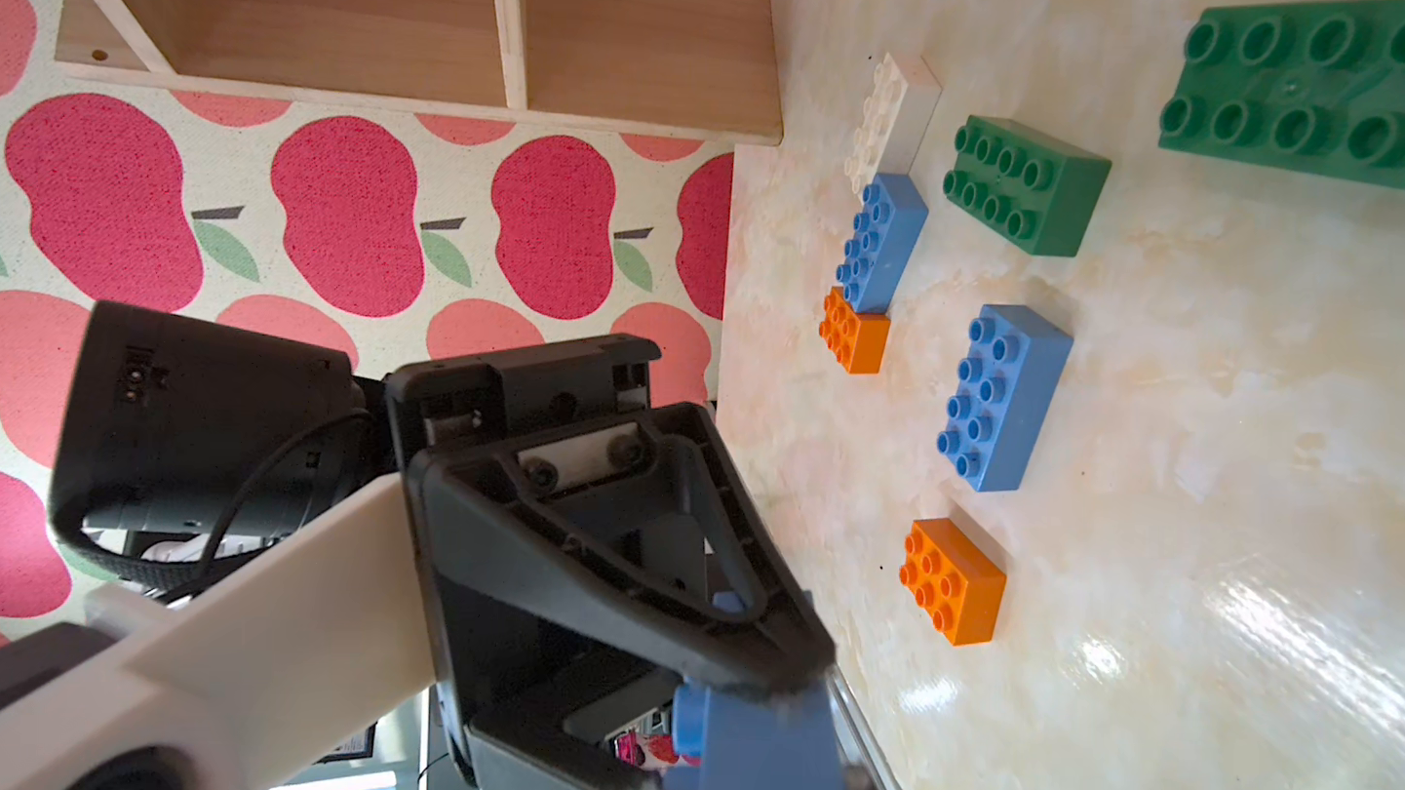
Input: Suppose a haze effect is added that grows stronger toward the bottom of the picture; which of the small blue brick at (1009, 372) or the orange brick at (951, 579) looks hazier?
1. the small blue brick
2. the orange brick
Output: 2
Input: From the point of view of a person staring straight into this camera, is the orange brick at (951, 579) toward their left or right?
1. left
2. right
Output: 1
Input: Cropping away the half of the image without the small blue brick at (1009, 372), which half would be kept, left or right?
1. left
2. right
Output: 2
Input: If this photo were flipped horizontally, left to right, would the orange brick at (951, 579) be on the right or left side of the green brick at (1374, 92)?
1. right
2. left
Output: 1
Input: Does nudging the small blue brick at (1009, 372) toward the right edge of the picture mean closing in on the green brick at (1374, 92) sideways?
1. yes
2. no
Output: 1
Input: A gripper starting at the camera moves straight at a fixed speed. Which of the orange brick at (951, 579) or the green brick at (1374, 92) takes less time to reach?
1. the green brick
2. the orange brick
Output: 1
